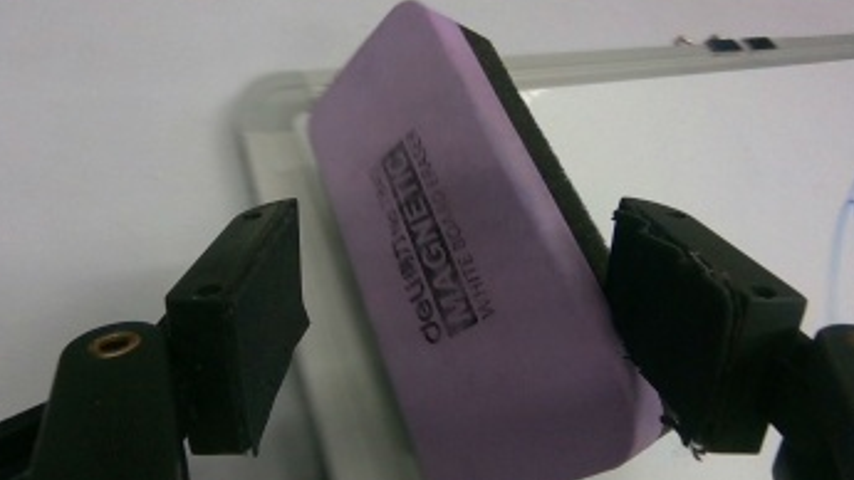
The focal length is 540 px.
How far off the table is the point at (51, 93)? 0.0 in
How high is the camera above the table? 5.6 in
